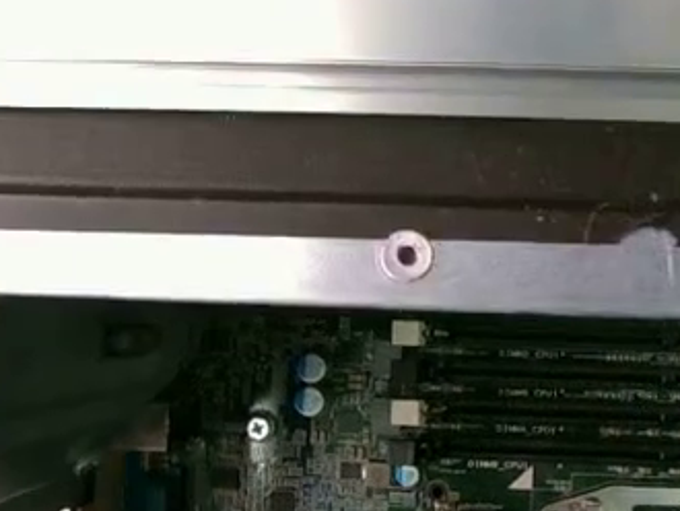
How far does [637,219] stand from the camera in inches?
2.95

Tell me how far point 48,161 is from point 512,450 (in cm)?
16.5

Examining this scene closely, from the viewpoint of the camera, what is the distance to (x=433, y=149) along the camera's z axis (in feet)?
0.255

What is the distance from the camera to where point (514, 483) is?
0.218 meters

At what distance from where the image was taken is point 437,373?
0.711 ft

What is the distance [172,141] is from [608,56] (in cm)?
20.9

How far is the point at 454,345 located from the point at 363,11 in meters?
0.116

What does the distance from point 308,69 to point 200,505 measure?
139 mm

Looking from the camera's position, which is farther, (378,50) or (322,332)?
(378,50)

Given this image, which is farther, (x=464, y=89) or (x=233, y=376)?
(x=464, y=89)

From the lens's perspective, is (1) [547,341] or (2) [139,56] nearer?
(1) [547,341]

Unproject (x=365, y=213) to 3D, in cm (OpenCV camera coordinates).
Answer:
(0.3, -0.4, 7.9)

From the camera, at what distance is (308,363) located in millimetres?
221

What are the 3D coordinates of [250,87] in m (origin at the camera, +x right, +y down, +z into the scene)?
(-0.029, -0.055, 0.274)

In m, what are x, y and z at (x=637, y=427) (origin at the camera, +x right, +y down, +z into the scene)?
(0.080, 0.047, 0.212)

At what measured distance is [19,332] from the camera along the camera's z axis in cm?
11.7

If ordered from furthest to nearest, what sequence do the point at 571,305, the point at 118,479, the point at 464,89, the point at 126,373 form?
the point at 464,89 → the point at 118,479 → the point at 126,373 → the point at 571,305

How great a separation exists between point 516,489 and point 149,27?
0.614 feet

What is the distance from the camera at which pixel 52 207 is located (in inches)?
3.31

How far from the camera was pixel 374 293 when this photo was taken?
79 millimetres

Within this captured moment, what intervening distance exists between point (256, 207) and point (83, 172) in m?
0.017

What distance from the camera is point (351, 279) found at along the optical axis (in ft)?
0.260

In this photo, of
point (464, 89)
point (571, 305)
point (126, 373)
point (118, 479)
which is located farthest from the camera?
point (464, 89)
